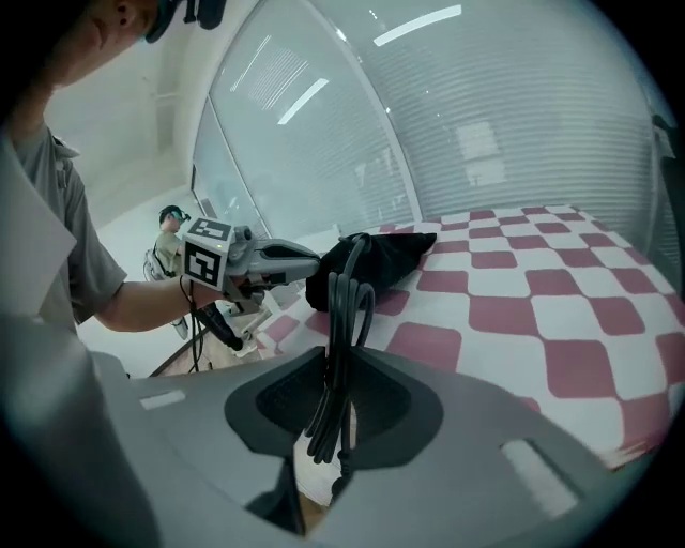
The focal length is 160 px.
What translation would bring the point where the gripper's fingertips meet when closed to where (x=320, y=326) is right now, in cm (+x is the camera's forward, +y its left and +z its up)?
(16.8, 2.4, -5.0)

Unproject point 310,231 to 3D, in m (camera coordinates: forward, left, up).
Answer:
(0.962, 0.167, 0.224)

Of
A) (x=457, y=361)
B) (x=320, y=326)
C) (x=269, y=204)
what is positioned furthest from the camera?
(x=269, y=204)

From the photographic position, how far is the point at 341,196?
0.71 m

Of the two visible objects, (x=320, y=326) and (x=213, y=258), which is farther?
(x=320, y=326)

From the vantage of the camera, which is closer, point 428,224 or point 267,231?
point 428,224

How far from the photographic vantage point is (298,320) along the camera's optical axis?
0.32 meters

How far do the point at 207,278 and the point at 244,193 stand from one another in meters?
1.29

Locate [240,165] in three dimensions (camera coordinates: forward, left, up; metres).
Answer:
(0.977, 0.731, 0.771)

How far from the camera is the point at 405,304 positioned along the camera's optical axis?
0.24 m

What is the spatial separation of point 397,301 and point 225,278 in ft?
0.84

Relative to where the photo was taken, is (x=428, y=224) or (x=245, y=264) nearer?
(x=245, y=264)

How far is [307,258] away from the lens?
23.5 centimetres

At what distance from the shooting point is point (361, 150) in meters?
0.55

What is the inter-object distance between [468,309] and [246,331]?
2186 mm

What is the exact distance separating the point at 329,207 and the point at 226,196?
4.195 feet

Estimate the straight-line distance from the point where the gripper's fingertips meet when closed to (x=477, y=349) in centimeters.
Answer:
15.8

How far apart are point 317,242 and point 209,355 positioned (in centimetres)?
221.8

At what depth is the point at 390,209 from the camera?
0.63 metres

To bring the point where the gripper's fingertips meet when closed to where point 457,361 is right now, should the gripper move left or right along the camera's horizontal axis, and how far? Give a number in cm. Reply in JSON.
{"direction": "right", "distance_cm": 12.9}

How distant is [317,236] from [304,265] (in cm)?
56.7

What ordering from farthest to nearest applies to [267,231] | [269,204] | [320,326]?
[267,231] → [269,204] → [320,326]

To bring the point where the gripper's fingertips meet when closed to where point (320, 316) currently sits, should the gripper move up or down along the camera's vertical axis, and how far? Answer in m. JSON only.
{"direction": "down", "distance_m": 0.039}

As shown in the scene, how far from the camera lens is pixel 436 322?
0.18 m

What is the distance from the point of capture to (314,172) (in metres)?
0.72

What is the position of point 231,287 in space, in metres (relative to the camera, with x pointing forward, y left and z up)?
(0.191, 0.141, -0.025)

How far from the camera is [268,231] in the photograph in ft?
4.04
